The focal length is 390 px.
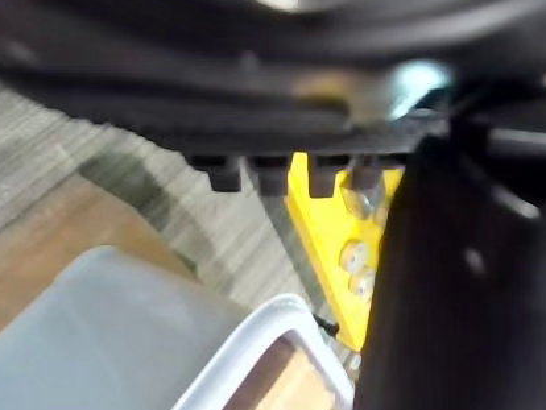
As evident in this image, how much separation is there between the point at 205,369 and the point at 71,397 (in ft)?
0.47

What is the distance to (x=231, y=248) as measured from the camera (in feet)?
3.75

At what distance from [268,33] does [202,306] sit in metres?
0.36

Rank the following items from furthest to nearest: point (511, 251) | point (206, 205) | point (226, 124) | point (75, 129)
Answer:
1. point (206, 205)
2. point (75, 129)
3. point (226, 124)
4. point (511, 251)

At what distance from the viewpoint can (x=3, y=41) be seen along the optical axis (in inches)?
2.04

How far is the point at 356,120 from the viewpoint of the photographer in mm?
60

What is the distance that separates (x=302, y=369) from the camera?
36.5 cm

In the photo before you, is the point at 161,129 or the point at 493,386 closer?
the point at 493,386

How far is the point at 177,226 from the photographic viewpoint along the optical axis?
980 millimetres

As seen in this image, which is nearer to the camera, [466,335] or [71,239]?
[466,335]

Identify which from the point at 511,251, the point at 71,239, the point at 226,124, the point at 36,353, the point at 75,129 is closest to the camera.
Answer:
the point at 511,251

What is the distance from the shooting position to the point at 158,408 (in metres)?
0.32

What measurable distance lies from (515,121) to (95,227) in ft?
2.00

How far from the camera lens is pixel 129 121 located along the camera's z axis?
0.208 ft

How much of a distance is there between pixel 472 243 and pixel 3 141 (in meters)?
0.79

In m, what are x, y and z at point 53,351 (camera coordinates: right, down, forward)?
(-0.224, 0.151, 0.427)

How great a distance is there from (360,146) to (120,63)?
41 mm

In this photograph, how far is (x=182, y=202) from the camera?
970 mm

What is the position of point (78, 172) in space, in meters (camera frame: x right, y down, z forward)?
(-0.357, -0.059, 0.777)

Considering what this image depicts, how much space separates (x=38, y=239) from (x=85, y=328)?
25.2 cm

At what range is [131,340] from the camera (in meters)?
0.39

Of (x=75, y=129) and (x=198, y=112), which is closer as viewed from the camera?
(x=198, y=112)

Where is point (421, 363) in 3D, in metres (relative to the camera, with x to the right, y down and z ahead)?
(0.020, 0.022, 0.051)
